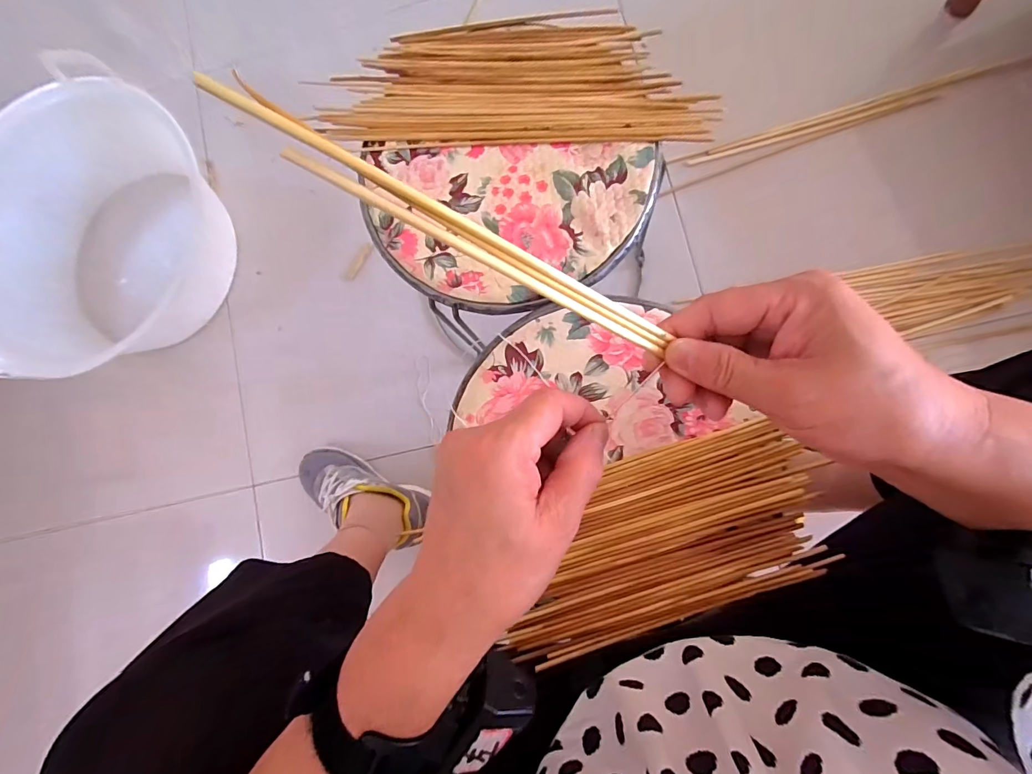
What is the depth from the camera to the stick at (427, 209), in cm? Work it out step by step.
Edges: (194, 82), (664, 354)
True size across the line of sight ~ 19.7 cm
Size in pixels = sqrt((664 - 194)**2 + (354 - 82)**2) = 543 px
Focal length ~ 430 px
Depth = focal length * true size / size in pixels = 430 * 19.7 / 543 = 15.6 cm
